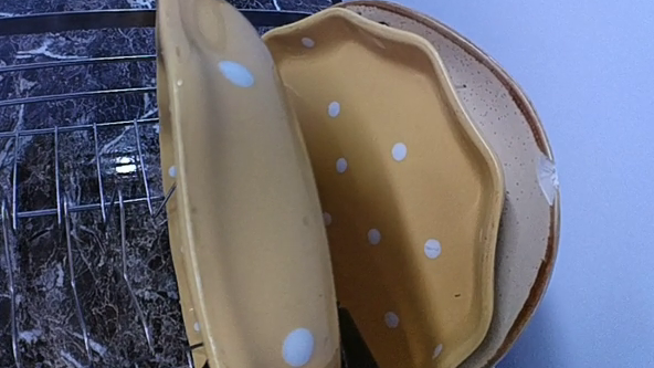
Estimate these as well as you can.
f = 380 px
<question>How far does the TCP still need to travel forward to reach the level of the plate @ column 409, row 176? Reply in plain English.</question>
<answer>About 2 in along the axis.</answer>
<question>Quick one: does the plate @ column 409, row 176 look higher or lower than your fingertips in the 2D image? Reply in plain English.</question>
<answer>The plate @ column 409, row 176 is higher in the 2D image.</answer>
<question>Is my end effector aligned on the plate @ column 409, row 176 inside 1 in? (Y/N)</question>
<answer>N</answer>
